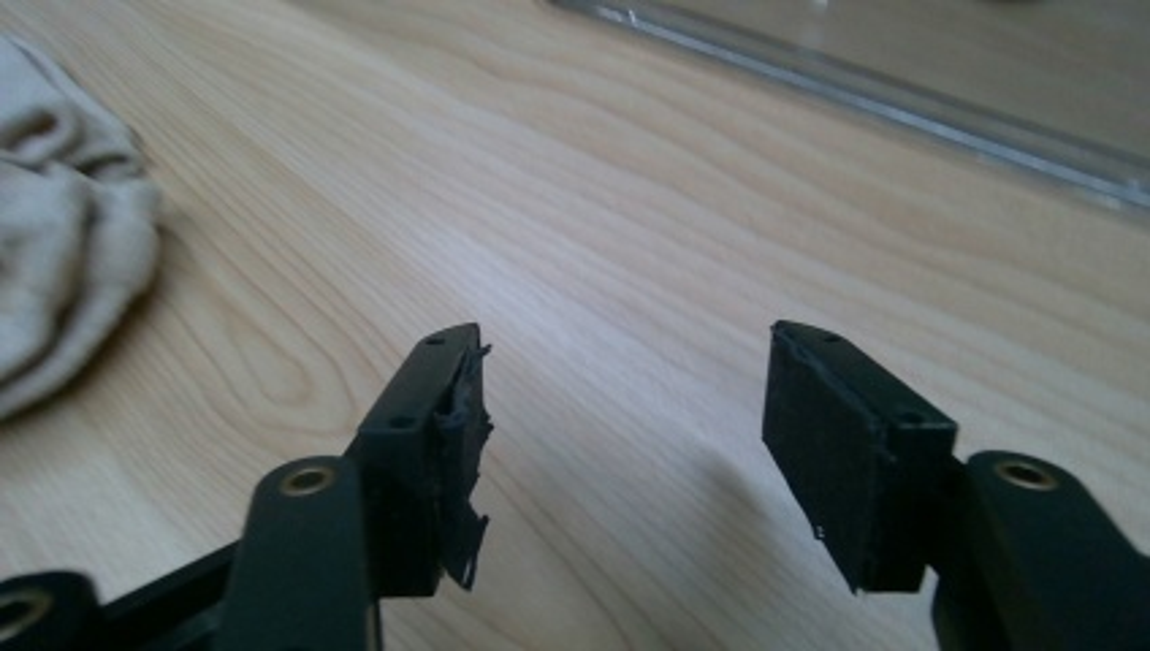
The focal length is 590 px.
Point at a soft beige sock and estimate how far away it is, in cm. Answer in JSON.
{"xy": [120, 250], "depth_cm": 14.5}
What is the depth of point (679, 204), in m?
0.16
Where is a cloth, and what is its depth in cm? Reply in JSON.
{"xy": [77, 193], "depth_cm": 14.4}
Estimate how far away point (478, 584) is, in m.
0.11
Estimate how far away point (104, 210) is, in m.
0.15
